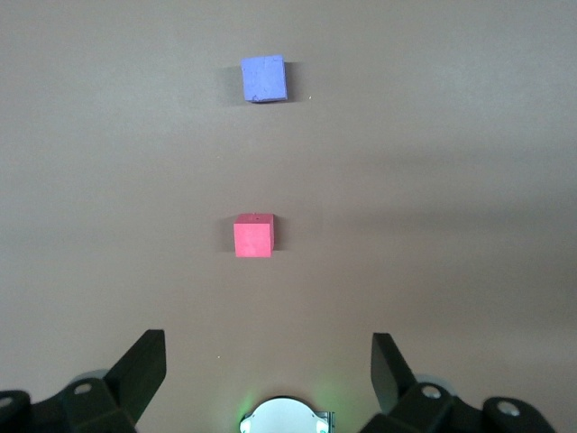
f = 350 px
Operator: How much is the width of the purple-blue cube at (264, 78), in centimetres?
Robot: Approx. 6.5 centimetres
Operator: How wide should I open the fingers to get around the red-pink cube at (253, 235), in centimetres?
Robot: Approx. 6.6 centimetres
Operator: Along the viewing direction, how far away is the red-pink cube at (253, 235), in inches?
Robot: Approx. 22.8 inches
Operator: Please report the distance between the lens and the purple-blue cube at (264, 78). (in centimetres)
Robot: Approx. 51.1 centimetres
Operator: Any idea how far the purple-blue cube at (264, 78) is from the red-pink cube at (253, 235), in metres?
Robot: Approx. 0.244 metres
